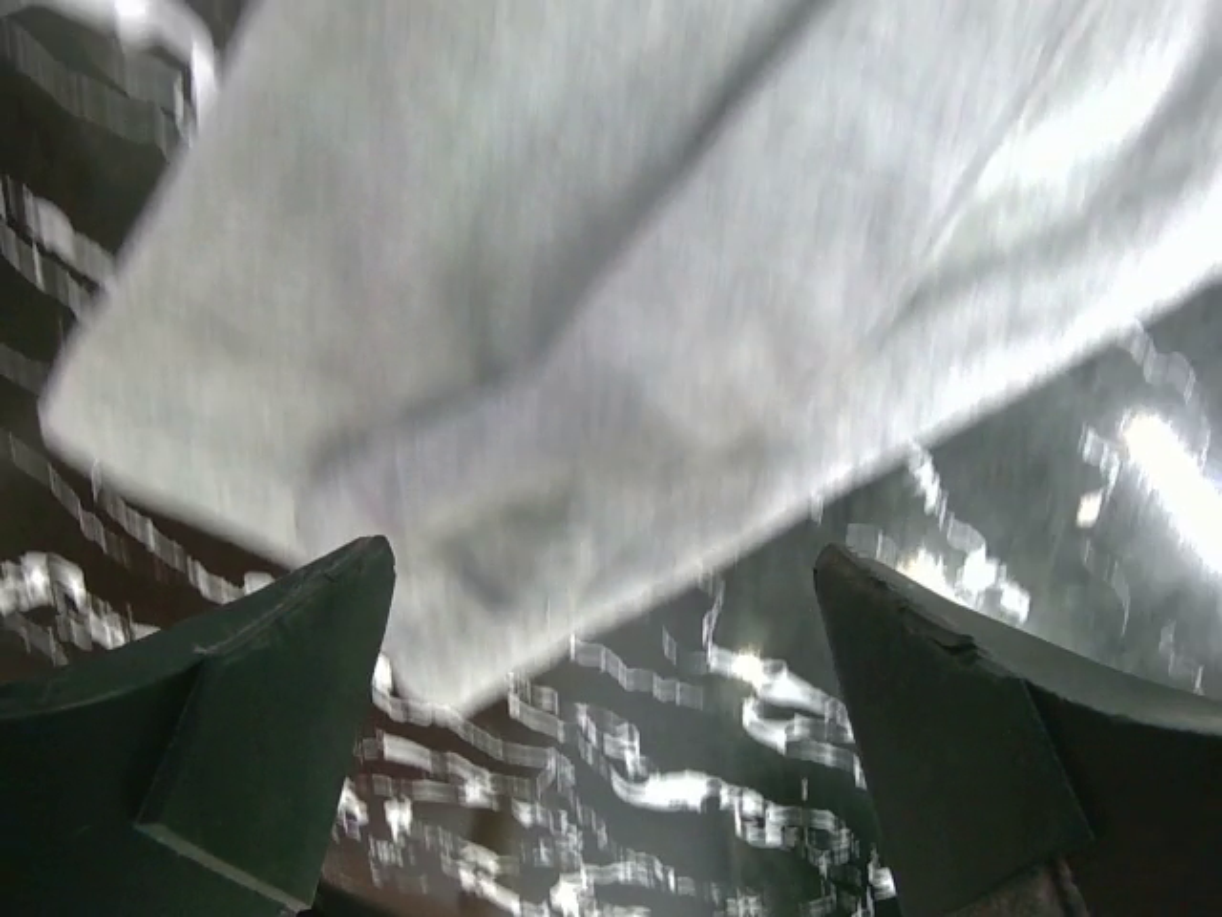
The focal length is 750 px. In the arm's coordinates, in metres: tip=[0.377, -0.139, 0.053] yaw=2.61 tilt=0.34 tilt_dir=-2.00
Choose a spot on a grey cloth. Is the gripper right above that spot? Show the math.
Grey cloth: at (548, 295)
Spot straight below the gripper: (611, 467)
Error right in the picture: about -0.015 m
Error up in the picture: about 0.042 m
Picture right, in the arm's axes = (cos(yaw), sin(yaw)) = (cos(2.61), sin(2.61)) = (-0.862, 0.507)
Picture up, in the arm's axes = (-sin(yaw), cos(yaw)) = (-0.507, -0.862)
Move = error right * picture right + error up * picture up = -0.015 * (-0.862, 0.507) + 0.042 * (-0.507, -0.862) = (-0.008, -0.044) m
New position = tip + move = (0.377, -0.139) + (-0.008, -0.044) = (0.369, -0.183) m
Length of the move = sqrt((-0.008)^2 + (-0.044)^2) = 0.045 m
Lined up (within 0.02 m)? 0.045 >= 0.02, so no
